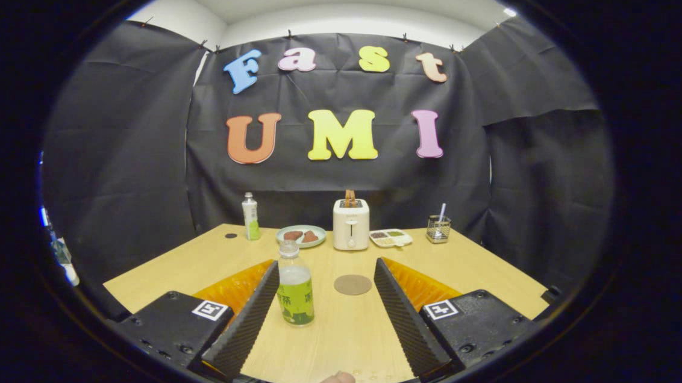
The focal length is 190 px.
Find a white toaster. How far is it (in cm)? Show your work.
Pixel: (351, 208)
Edge pixels: (333, 222), (368, 221)
Apparent size = √((368 − 333)² + (222 − 221)²) = 35 px
Actual size ≈ 11.8 cm
Depth = focal length × actual size ÷ apparent size = 190 × 11.8 ÷ 35 = 64.1 cm
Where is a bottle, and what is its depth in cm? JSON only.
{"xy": [295, 288], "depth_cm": 24.6}
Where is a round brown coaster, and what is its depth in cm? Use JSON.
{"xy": [351, 285], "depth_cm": 40.6}
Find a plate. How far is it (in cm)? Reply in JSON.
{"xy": [319, 232], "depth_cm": 80.0}
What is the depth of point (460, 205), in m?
0.907
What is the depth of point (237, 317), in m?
0.066
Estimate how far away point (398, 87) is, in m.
0.917
